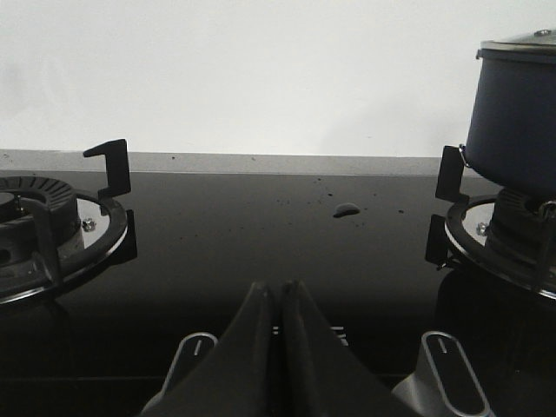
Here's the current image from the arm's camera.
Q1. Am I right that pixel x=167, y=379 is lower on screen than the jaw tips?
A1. yes

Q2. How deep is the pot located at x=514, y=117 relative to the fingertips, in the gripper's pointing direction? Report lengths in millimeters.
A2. 176 millimetres

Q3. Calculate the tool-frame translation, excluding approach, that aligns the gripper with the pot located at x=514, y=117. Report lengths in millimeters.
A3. right: 154 millimetres, then up: 19 millimetres

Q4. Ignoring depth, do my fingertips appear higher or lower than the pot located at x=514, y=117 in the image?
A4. lower

